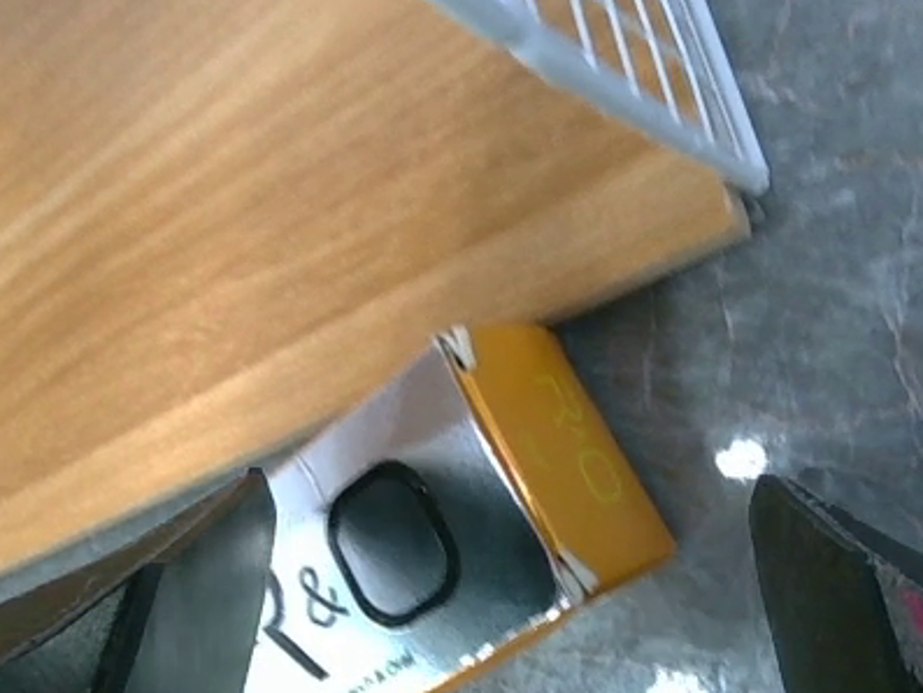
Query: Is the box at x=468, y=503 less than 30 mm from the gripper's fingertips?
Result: yes
